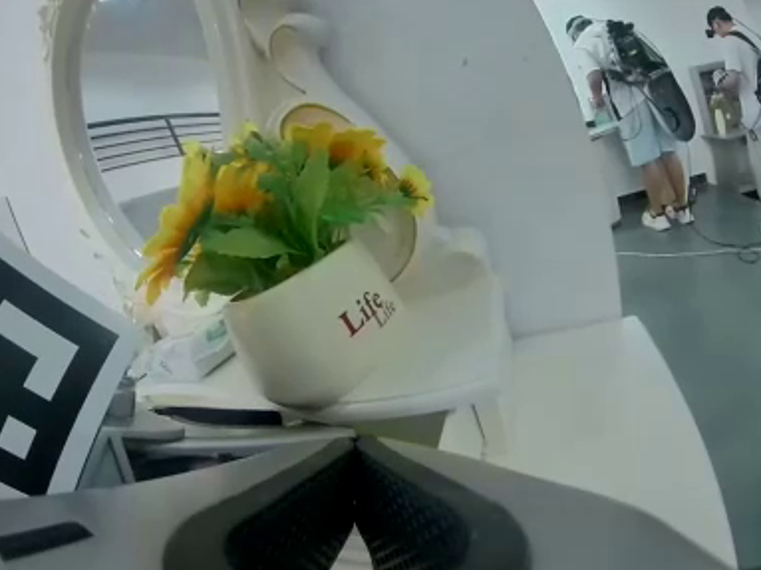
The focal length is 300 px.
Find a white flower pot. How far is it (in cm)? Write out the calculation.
Position in the image: (310, 336)
Edges: (294, 277), (351, 389)
Apparent size = √((351 - 294)² + (389 - 277)²) = 126 px
Actual size ≈ 7.3 cm
Distance = focal length · actual size / apparent size = 300 · 7.3 / 126 = 17.4 cm
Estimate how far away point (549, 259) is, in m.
0.240
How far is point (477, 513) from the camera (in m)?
0.057
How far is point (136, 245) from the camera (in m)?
0.494
